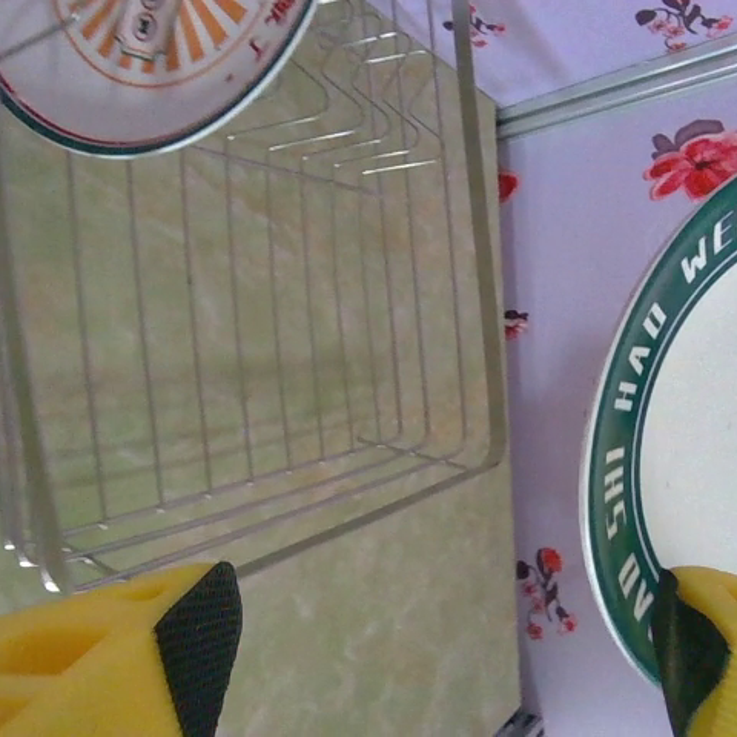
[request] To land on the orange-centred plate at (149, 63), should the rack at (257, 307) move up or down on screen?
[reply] Up
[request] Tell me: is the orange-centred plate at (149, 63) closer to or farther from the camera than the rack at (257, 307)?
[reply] Closer
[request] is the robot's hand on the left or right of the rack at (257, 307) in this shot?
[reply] Right
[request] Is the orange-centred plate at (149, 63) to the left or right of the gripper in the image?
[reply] Left
